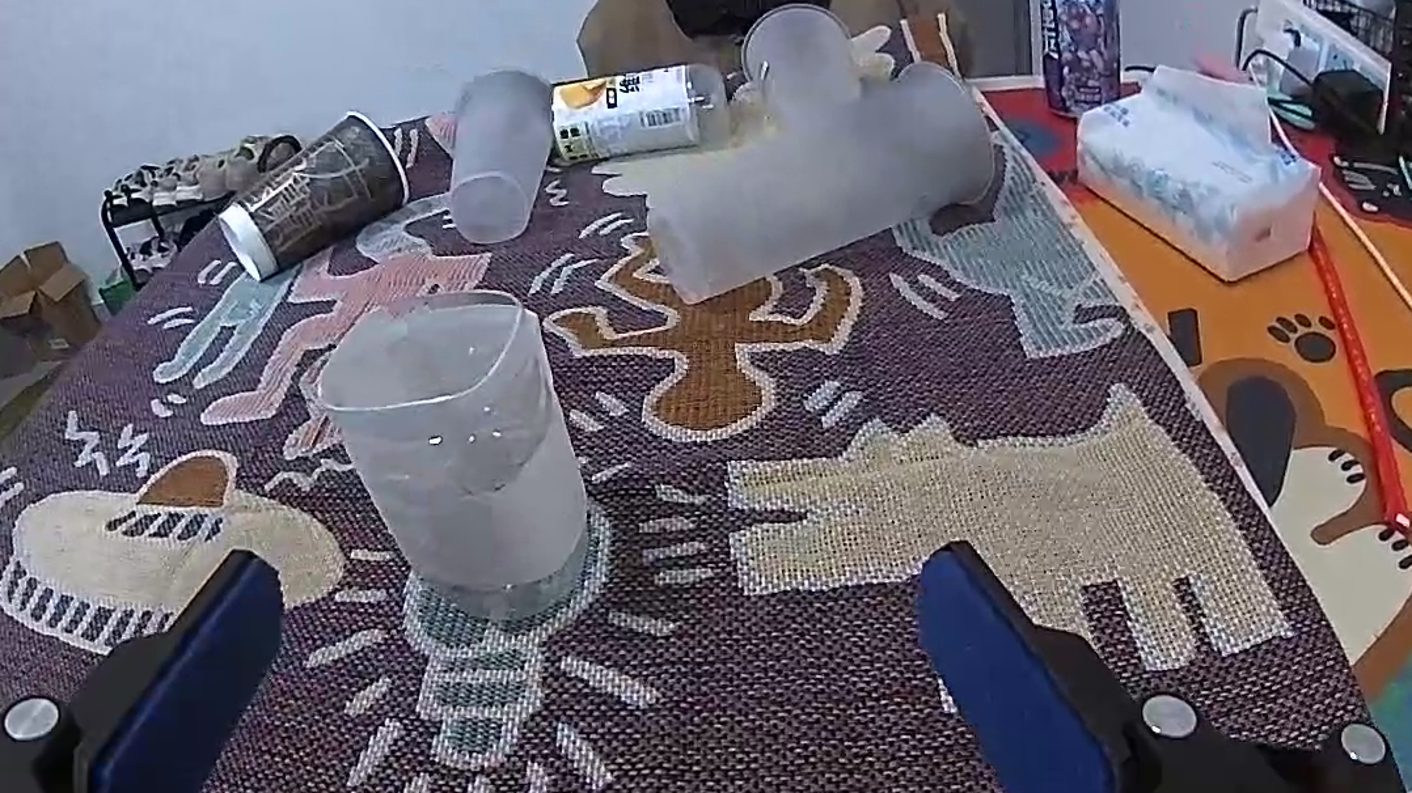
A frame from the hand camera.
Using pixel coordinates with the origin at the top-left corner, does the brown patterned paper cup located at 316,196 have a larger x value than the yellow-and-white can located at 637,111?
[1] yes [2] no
[2] no

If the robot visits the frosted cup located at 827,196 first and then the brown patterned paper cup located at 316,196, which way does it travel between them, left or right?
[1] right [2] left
[2] left

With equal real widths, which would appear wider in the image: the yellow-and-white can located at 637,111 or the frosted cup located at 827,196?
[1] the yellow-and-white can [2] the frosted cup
[2] the frosted cup

